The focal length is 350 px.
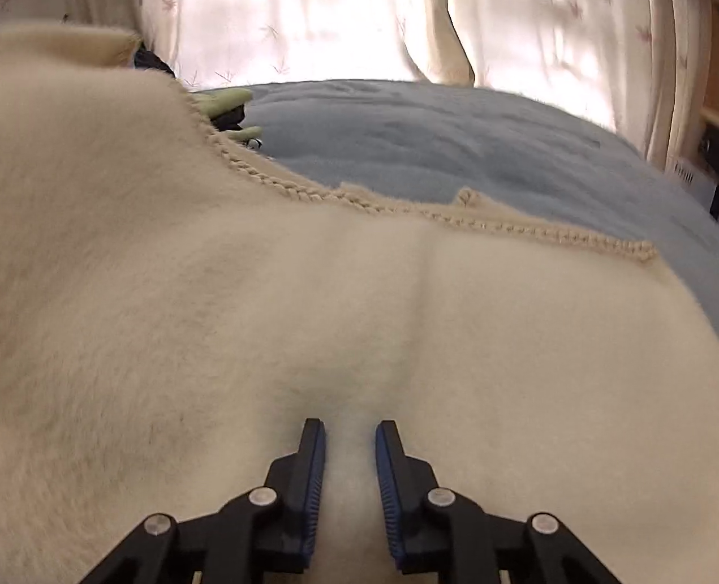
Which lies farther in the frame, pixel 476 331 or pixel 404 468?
pixel 476 331

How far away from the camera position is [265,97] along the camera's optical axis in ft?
2.419

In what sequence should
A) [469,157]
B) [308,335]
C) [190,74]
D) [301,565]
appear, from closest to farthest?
1. [301,565]
2. [308,335]
3. [469,157]
4. [190,74]

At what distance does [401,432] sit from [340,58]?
115.3 cm

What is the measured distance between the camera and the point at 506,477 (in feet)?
0.315

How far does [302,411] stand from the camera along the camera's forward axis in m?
0.114

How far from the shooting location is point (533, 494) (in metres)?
0.091

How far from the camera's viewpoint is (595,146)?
0.543 metres

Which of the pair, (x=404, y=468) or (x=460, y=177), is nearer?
(x=404, y=468)

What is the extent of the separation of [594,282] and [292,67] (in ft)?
3.717

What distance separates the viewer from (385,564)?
0.078m

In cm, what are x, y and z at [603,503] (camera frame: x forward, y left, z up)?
(8.4, -9.1, -7.2)

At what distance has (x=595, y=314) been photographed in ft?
0.530

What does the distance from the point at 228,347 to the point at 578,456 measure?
0.142 m

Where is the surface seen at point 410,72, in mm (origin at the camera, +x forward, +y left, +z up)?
(921, -163, 694)

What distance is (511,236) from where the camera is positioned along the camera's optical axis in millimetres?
219

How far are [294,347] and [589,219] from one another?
341 millimetres

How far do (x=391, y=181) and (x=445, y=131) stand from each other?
207mm

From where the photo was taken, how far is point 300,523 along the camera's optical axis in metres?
0.064

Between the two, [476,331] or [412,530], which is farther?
[476,331]

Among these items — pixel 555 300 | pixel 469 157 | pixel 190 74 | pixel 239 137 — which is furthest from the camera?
pixel 190 74

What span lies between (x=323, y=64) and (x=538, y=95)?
0.688 metres

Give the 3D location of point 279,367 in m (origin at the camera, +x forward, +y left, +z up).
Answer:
(0.126, 0.030, -0.028)
